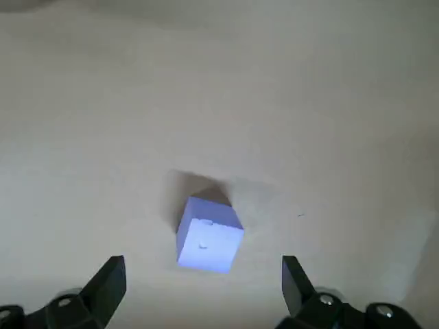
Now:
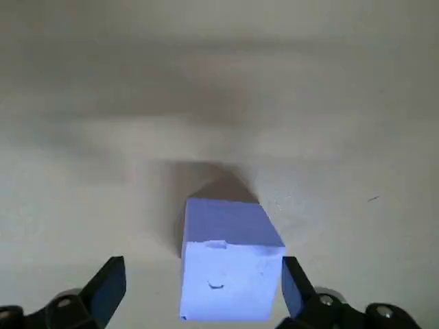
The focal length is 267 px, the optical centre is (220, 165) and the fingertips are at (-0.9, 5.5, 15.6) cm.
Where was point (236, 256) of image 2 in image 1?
[216, 231]
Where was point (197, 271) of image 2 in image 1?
[196, 235]
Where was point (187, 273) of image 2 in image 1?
[188, 237]
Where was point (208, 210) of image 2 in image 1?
[202, 205]
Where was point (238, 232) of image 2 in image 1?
[219, 218]
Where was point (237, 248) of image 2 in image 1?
[218, 226]
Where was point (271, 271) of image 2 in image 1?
[235, 242]
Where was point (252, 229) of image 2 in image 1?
[227, 219]
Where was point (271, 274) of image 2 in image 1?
[235, 244]
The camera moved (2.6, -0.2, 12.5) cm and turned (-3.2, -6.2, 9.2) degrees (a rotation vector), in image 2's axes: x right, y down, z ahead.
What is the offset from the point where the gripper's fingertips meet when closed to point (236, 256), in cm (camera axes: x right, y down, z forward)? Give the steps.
In image 1: (216, 231)
Lens distortion: small
Without the rotation = (216, 231) rotated by (3.2, 6.2, -9.2) degrees = (254, 213)
Disparity in y = 213 - 256 = -43 px
Pixels from centre = 213 - 165 = 48 px
Depth = (focal length × move down - pixels from centre × move ahead) / disparity = (267 × (-0.2) - 48 × 12.5) / (-43) = (-53.4 - 600) / (-43) = -653.4 / (-43) = 15.2 cm
Right of the camera = (x - centre x) × depth / focal length = (236 - 220) × 15.2 / 267 = 0.9 cm
Down from the camera = (y - centre y) × depth / focal length = (256 - 165) × 15.2 / 267 = 5.2 cm
Offset = (right, down, depth) - fingertips = (0.9, 5.2, 15.2) - (-0.9, 5.5, 15.6) = (1.8, -0.3, -0.4) cm
If I closed now, would that point be between the fingertips? yes
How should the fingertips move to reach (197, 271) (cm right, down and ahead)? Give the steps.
In image 1: (196, 235)
Lens distortion: small
Without the rotation = (196, 235) rotated by (3.2, 6.2, -9.2) degrees = (235, 220)
Disparity in y = 220 - 271 = -51 px
Pixels from centre = 220 - 165 = 55 px
Depth = (focal length × move down - pixels from centre × move ahead) / disparity = (267 × (-0.2) - 55 × 12.5) / (-51) = (-53.4 - 687.5) / (-51) = -740.9 / (-51) = 14.5 cm
Right of the camera = (x - centre x) × depth / focal length = (197 - 220) × 14.5 / 267 = -1.2 cm
Down from the camera = (y - centre y) × depth / focal length = (271 - 165) × 14.5 / 267 = 5.8 cm
Offset = (right, down, depth) - fingertips = (-1.2, 5.8, 14.5) - (-0.9, 5.5, 15.6) = (-0.3, 0.3, -1.1) cm
If I closed now, would that point be between the fingertips? yes
